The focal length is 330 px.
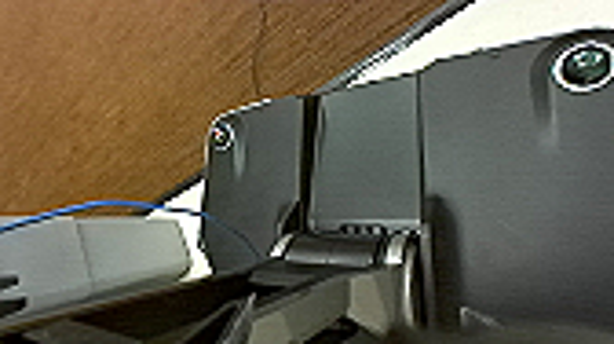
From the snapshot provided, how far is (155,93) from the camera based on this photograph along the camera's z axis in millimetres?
1143

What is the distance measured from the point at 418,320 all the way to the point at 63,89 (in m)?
1.573

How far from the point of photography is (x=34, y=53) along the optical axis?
4.463 feet

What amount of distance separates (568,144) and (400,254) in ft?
0.747

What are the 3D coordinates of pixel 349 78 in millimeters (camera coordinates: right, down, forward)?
(104, -227, 803)

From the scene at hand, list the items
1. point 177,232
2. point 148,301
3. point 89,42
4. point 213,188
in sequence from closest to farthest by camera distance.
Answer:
point 148,301 → point 213,188 → point 177,232 → point 89,42

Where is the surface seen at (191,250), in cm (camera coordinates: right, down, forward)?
(-35.7, 24.7, 103.3)

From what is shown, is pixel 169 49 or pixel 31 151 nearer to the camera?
pixel 169 49

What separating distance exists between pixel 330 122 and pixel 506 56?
265 mm

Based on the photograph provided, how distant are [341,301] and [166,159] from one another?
0.977m

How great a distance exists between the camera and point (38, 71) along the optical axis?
1.367 meters

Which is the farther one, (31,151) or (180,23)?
(31,151)

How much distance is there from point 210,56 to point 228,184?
616 millimetres

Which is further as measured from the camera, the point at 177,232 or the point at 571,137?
the point at 177,232

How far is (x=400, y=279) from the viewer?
0.331m

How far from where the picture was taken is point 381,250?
0.361 m

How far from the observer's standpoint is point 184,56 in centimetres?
109.8

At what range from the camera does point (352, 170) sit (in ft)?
1.716

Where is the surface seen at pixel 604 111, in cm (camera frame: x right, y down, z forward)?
(31.8, -6.4, 35.1)

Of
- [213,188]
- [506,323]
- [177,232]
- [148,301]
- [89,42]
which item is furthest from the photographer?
[89,42]

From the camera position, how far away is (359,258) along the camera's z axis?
0.370m

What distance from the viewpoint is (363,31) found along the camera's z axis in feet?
2.679

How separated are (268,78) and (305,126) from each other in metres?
0.438
